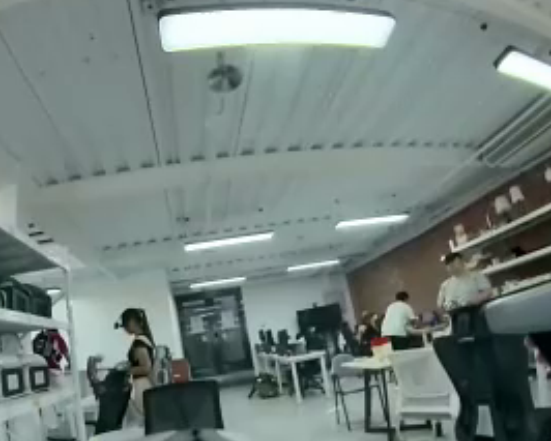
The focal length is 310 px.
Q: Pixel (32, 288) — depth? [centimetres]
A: The camera is 143.5 centimetres from pixel (32, 288).
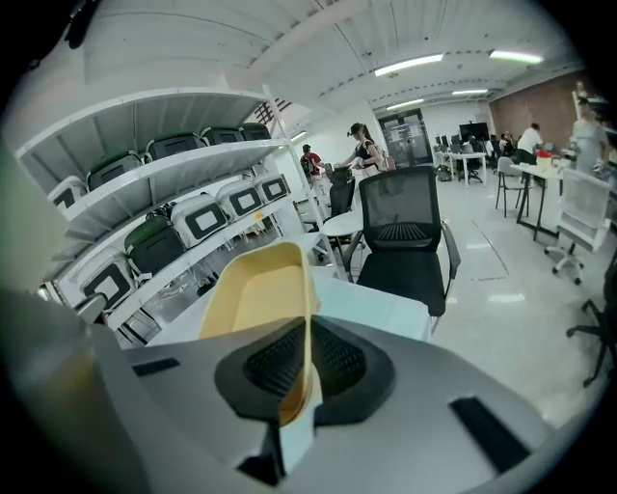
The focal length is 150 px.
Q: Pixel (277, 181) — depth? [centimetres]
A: The camera is 113.5 centimetres from pixel (277, 181).
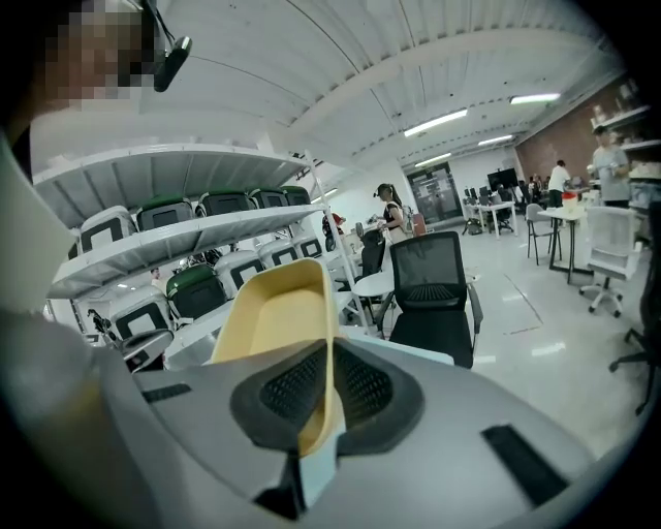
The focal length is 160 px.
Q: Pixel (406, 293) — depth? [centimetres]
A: The camera is 103.1 centimetres from pixel (406, 293).
